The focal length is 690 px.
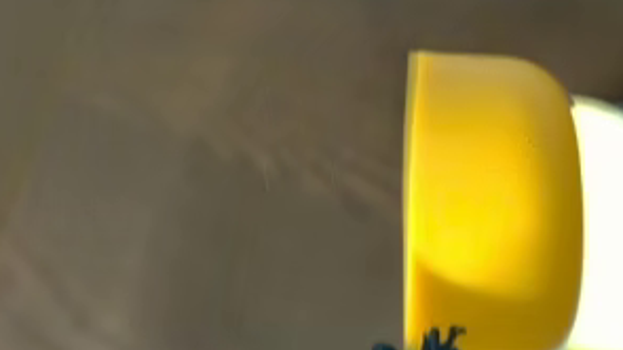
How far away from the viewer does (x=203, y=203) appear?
58.4 cm

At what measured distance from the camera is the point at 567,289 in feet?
0.375

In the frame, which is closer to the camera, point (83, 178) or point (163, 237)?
point (163, 237)

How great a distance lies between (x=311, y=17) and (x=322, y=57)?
46 millimetres

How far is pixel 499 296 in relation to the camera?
111 millimetres

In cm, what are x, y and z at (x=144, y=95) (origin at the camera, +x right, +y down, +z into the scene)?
(-16.8, -8.2, 72.7)

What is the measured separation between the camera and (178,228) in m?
0.603

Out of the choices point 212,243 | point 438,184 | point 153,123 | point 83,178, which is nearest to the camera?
point 438,184

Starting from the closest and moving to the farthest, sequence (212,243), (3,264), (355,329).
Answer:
(355,329)
(212,243)
(3,264)

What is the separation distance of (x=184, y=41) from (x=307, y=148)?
254 millimetres

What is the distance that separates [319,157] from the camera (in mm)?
494

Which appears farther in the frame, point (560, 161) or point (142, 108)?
point (142, 108)

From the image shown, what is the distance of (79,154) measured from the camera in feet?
2.626

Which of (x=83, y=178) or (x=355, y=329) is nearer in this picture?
(x=355, y=329)

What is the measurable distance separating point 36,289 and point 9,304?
0.067 meters

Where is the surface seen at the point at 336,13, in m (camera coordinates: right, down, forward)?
(0.021, -0.125, 0.530)

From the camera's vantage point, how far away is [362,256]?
434 millimetres

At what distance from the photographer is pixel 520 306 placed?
0.112 meters

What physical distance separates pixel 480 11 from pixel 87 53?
23.24 inches

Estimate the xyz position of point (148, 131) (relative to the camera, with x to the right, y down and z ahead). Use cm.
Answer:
(-15.6, -4.3, 69.5)

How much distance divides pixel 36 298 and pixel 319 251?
1.397 feet

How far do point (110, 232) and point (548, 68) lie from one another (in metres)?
0.468

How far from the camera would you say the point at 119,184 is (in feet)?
2.317
